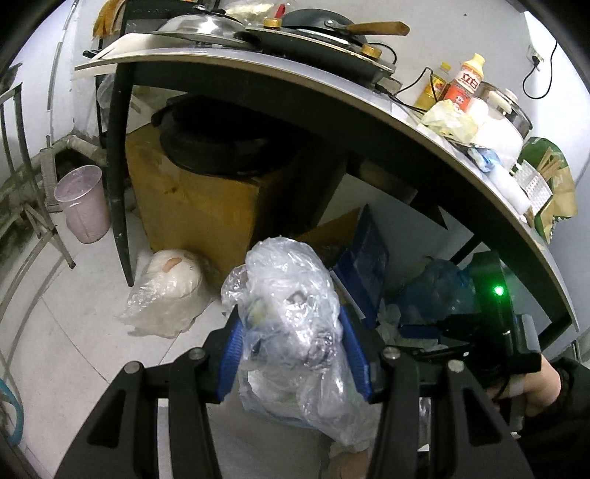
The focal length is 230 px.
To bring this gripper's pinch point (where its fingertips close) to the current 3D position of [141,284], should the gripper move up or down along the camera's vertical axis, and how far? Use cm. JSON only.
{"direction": "down", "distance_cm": 4.6}

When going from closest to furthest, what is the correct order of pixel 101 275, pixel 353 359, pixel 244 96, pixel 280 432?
pixel 353 359, pixel 244 96, pixel 280 432, pixel 101 275

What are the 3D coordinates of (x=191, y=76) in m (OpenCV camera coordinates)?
(-0.115, -0.203, 0.185)

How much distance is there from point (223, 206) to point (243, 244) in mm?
120

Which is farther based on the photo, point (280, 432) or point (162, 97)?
point (280, 432)

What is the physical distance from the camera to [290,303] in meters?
0.098

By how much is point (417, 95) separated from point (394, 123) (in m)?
0.706

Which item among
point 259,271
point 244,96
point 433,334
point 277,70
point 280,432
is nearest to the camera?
point 259,271

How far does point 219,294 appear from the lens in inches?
29.52

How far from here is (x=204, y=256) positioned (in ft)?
2.165

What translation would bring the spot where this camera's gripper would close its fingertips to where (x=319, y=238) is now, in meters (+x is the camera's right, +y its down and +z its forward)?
(0.086, -0.076, 0.558)

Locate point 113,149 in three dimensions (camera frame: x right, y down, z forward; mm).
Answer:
(-357, -207, 315)

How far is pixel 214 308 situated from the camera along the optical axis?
722 mm

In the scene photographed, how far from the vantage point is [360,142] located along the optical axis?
0.622 ft

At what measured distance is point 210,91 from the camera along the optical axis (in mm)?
206

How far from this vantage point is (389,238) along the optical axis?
0.634 meters

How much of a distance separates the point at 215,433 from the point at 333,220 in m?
0.712

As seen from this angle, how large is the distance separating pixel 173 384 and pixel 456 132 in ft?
1.231

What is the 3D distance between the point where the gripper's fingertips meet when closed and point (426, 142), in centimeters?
17.3

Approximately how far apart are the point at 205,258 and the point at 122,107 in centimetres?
49.3

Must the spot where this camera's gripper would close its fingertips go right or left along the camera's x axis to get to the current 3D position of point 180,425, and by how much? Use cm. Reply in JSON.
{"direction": "left", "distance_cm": 2.9}

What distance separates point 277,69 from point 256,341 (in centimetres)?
20.8

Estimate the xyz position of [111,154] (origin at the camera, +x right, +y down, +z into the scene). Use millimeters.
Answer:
(-366, -198, 322)

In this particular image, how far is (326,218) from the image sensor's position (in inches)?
25.77

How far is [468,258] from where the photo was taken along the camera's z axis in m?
0.745

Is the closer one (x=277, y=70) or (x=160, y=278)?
(x=277, y=70)

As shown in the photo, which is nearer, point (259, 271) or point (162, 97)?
point (259, 271)
